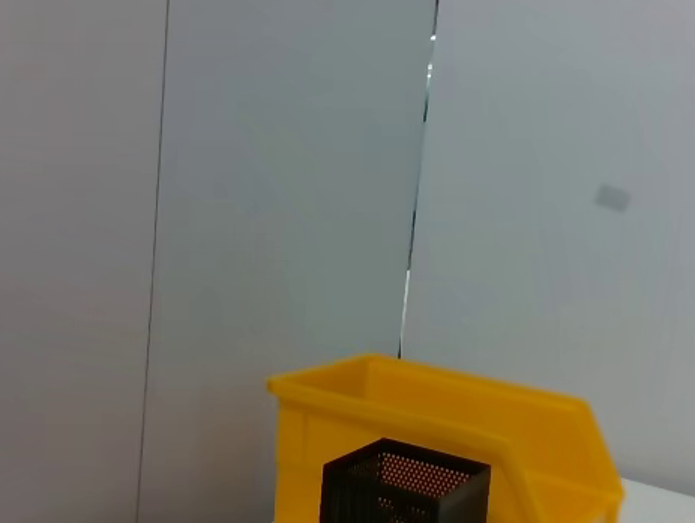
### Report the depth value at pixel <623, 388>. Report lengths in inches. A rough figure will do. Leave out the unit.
34

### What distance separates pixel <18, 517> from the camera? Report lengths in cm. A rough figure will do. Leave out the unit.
54

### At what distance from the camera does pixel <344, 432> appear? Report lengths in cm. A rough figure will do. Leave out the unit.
60

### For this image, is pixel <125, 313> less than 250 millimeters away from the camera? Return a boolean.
false

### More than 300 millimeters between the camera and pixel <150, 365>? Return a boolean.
true

